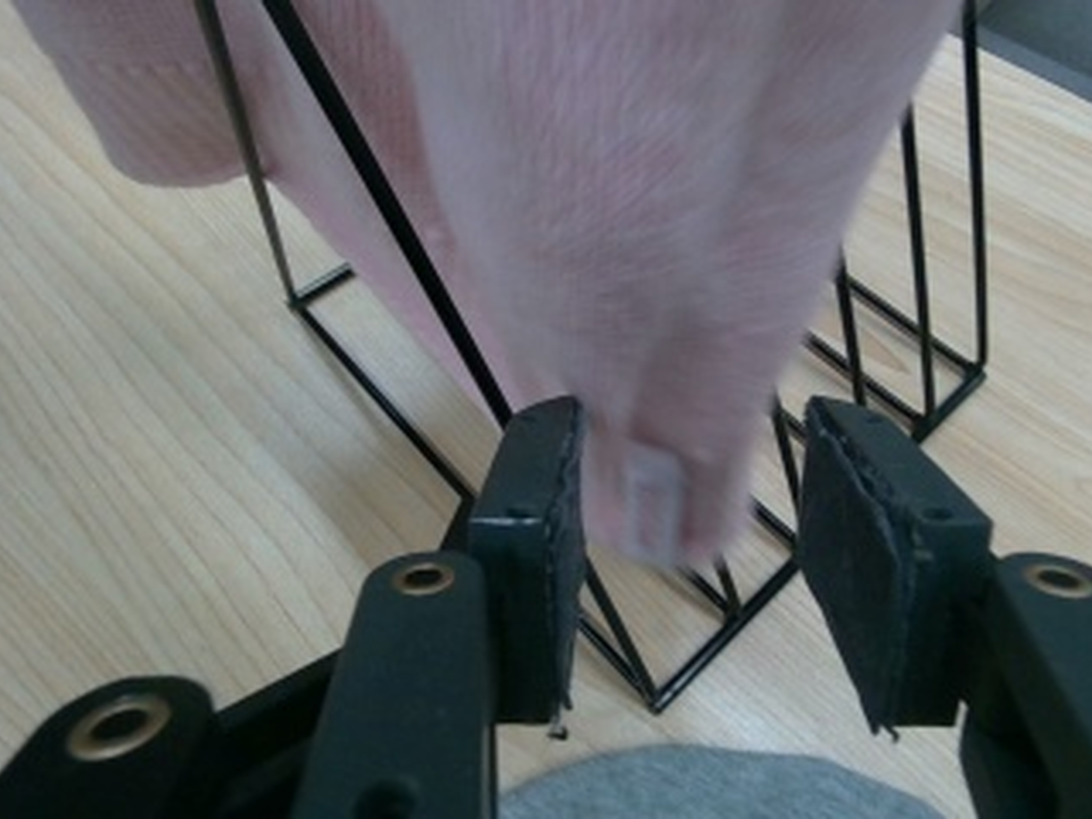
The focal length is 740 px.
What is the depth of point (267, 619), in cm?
21.1
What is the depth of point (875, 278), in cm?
27.9
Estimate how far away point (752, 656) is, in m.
0.208
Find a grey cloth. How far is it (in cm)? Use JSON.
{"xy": [663, 779], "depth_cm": 18.6}
